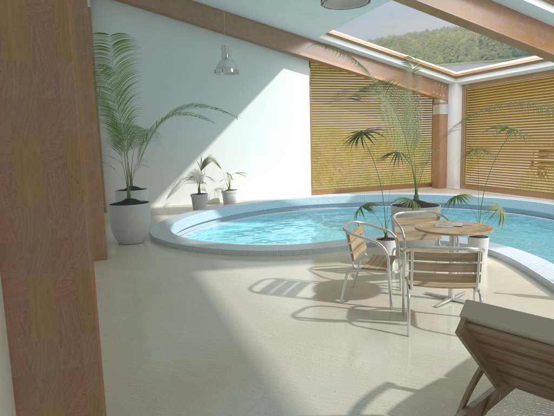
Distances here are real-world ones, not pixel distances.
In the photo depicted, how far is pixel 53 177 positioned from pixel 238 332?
257 cm

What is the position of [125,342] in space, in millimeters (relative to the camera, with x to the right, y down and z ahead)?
(-1217, 1077, 3860)

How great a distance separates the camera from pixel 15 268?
67.8 inches

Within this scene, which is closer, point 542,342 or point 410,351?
point 542,342

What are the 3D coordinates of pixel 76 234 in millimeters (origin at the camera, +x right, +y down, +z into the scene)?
(-742, 97, 1777)

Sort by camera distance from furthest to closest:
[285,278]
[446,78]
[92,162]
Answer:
[446,78]
[92,162]
[285,278]

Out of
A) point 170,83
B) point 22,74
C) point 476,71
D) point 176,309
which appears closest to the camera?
point 22,74

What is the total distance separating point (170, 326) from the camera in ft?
13.7

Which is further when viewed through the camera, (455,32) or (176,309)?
(455,32)

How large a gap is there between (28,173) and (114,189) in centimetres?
1038

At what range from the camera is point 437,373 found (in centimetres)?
320

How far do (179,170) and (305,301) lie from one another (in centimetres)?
810

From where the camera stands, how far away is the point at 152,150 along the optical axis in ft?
38.7

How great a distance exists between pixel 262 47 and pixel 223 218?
4.63 m

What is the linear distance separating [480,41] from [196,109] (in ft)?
39.4

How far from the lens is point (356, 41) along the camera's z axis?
12.4 metres

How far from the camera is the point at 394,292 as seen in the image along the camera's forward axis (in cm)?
489

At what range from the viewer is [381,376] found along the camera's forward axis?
3188 millimetres

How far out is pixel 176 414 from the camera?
2.81 m

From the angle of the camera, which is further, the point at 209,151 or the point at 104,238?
the point at 209,151

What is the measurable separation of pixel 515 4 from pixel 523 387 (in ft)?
26.0

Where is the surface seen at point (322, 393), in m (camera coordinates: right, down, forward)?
(0.29, 1.16, 2.99)

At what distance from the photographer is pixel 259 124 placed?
12640 millimetres
